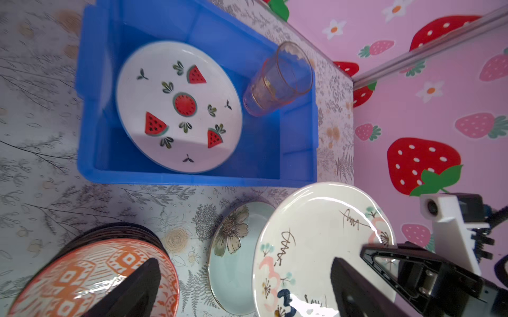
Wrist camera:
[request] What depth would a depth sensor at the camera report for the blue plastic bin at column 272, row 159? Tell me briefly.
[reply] It's 42.4 centimeters away.
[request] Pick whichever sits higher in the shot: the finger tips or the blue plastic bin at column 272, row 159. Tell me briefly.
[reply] The blue plastic bin at column 272, row 159 is higher in the shot.
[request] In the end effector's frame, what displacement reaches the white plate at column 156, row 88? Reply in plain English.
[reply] To get to the white plate at column 156, row 88: 13.8 centimeters to the left, 6.5 centimeters up and 24.1 centimeters forward.
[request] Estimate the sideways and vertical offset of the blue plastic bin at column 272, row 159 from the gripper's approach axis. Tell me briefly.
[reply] Go 6.6 centimeters to the right and 8.8 centimeters down.
